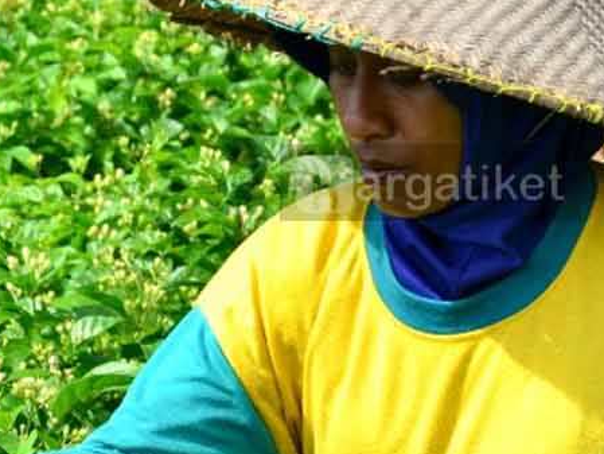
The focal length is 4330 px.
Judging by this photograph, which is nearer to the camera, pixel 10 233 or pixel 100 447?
pixel 100 447

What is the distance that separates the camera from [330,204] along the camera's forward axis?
15.9ft

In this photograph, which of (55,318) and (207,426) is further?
(55,318)

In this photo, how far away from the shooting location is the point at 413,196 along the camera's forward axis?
4518mm

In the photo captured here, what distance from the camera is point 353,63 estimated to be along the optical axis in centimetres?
450

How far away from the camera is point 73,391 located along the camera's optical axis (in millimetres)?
6242

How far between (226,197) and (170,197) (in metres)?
0.12

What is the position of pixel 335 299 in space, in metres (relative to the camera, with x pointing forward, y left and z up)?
(4.60, -0.04, -0.08)

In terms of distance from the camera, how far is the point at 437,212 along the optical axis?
14.9 feet

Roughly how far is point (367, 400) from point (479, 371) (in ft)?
0.50

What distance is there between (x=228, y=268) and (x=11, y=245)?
3.53 meters

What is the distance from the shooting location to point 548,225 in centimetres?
455

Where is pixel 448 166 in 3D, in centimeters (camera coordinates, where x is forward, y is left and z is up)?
(449, -15, 6)

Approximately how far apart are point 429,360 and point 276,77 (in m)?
5.97

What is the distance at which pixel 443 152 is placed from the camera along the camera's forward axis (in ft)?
14.7

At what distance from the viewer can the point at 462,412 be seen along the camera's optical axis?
4550 millimetres

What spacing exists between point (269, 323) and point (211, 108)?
525cm

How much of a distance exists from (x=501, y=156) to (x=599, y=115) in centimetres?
30

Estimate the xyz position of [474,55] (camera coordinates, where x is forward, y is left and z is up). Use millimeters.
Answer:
(4234, -169, 167)

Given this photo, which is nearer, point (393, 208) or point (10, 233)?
point (393, 208)

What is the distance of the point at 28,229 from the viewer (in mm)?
8191
